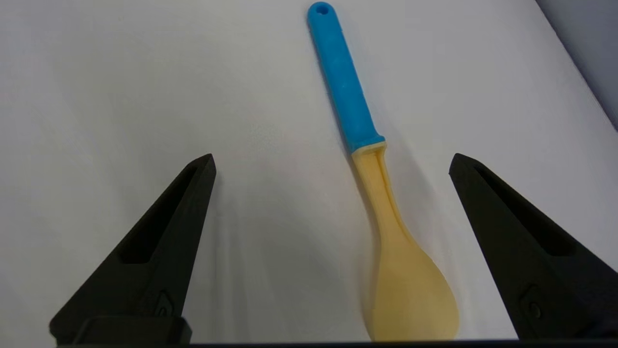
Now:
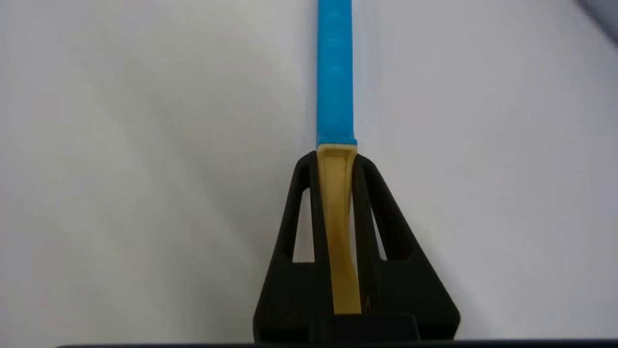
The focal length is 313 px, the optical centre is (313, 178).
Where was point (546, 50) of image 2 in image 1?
[546, 96]
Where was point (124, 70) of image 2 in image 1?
[188, 52]
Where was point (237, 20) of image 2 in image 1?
[299, 25]
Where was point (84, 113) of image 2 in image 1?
[144, 87]
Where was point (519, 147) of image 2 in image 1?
[520, 173]
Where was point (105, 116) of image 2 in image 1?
[165, 92]
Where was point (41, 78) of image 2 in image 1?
[105, 46]
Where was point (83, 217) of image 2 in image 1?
[132, 186]
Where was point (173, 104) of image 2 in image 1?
[232, 91]
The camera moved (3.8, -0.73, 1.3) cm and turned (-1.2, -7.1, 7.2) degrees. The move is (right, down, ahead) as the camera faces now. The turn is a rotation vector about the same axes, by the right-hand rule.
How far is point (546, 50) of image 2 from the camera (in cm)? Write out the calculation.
In image 1: (546, 96)
Lens distortion: small
With the camera's turn undone = (546, 96) rotated by (1.2, 7.1, -7.2) degrees = (600, 45)
Shift in x = 600 - 546 = 54 px
Pixels from centre = 600 - 313 = 287 px
Depth = (focal length * move right - pixels from centre * move ahead) / shift = (313 * 3.8 - 287 * 1.3) / 54 = (1189.4 - 373.1) / 54 = 816.3 / 54 = 15.1 cm
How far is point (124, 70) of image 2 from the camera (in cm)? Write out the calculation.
In image 1: (188, 52)
Lens distortion: small
With the camera's turn undone = (188, 52) rotated by (1.2, 7.1, -7.2) degrees = (216, 64)
Shift in x = 216 - 124 = 92 px
Pixels from centre = 216 - 313 = -97 px
Depth = (focal length * move right - pixels from centre * move ahead) / shift = (313 * 3.8 - (-97) * 1.3) / 92 = (1189.4 - (-126.1)) / 92 = 1315.5 / 92 = 14.3 cm
